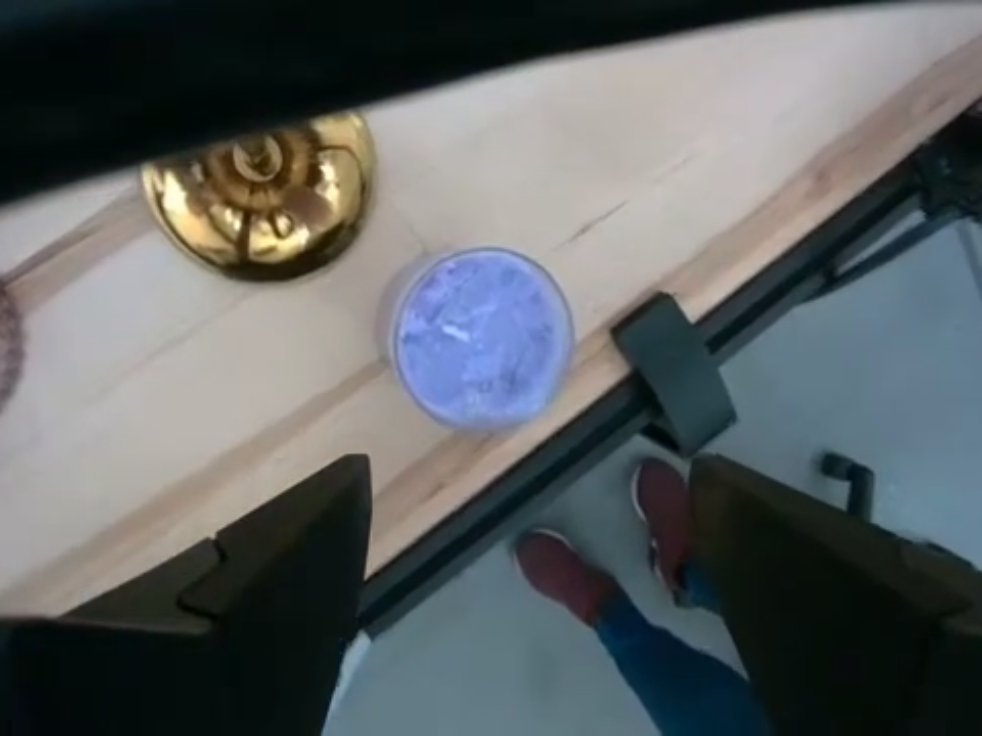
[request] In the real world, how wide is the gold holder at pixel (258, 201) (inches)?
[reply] Somewhere near 1.7 in.
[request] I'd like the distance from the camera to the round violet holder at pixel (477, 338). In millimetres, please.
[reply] Roughly 186 mm.
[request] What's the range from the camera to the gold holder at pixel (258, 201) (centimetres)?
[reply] Close to 19.1 cm.
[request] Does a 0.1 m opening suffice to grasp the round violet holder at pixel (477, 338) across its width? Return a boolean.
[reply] true
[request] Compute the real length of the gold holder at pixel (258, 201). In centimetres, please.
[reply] Somewhere around 6.1 cm.
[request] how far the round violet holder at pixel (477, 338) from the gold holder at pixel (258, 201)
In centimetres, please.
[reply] Around 7.5 cm.
